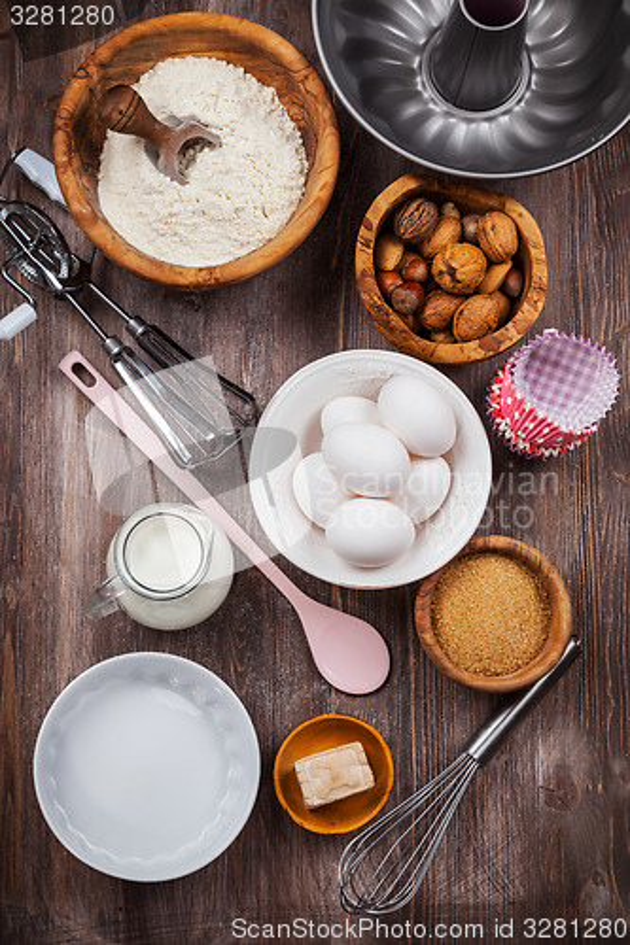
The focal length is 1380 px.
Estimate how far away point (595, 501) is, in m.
1.00
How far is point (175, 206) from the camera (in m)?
0.94
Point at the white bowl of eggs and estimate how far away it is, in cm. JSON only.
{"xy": [371, 469], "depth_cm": 88.6}
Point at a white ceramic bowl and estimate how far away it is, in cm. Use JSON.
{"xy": [309, 439], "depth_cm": 94.8}
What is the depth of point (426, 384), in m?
0.91
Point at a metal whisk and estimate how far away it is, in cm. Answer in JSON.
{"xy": [426, 815], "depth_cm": 98.1}
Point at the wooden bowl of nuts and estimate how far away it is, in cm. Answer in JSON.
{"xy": [451, 269], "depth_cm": 92.8}
